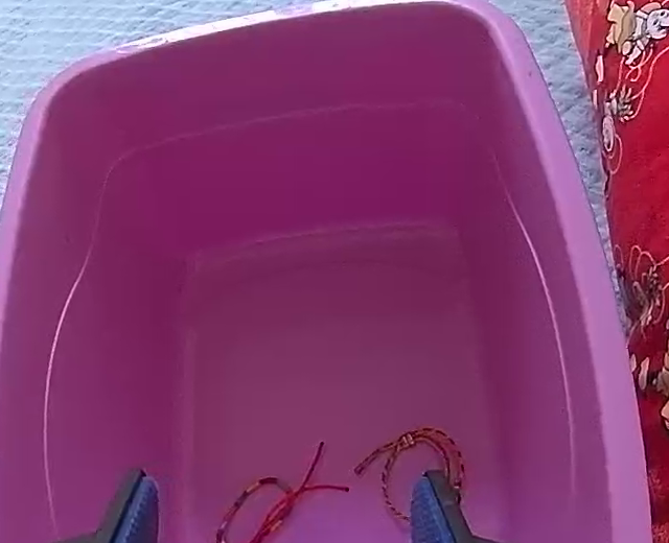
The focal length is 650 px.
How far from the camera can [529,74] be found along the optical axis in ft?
0.88

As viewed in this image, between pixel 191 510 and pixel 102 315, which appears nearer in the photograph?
pixel 102 315

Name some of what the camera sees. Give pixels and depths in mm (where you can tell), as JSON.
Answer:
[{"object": "deep rectangular tub", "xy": [313, 216], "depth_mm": 439}, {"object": "red-and-dark braided loop bracelet", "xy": [412, 467]}]

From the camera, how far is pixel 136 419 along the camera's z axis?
0.36 m

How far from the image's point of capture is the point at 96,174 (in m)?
0.35

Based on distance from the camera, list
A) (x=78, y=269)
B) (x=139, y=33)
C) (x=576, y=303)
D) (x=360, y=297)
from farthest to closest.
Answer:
(x=139, y=33) → (x=360, y=297) → (x=78, y=269) → (x=576, y=303)

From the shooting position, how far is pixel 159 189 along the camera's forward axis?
1.290 feet

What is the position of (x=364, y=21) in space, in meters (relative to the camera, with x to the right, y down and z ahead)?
(0.016, -0.125, 0.302)

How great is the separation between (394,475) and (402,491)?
1.1cm

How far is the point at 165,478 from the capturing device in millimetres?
382

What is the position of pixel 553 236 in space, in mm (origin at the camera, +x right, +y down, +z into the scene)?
(88, -15, 249)

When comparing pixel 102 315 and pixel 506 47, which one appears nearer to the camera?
pixel 506 47

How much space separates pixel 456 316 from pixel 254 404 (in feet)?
0.47

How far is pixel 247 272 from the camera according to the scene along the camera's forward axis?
45.2 centimetres

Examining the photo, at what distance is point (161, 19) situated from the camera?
0.58 meters

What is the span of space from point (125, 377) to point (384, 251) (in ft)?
0.64

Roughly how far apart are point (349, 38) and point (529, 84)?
0.315 feet

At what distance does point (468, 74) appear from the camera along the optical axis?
0.31 metres
